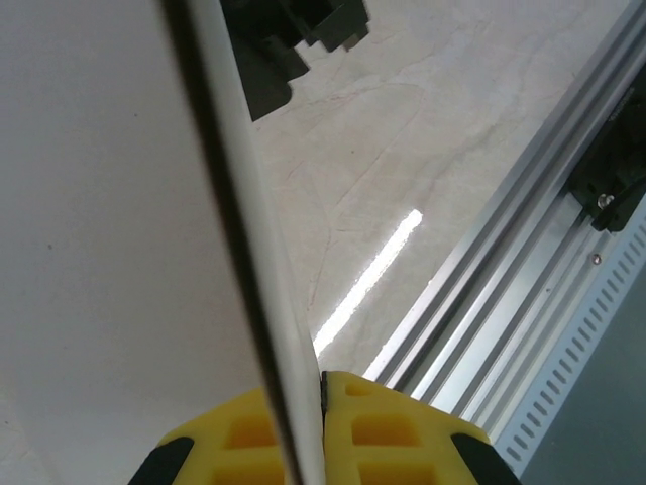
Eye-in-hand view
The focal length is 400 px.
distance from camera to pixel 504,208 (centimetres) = 32.3
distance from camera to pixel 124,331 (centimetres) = 23.5
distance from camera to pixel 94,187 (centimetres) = 23.1
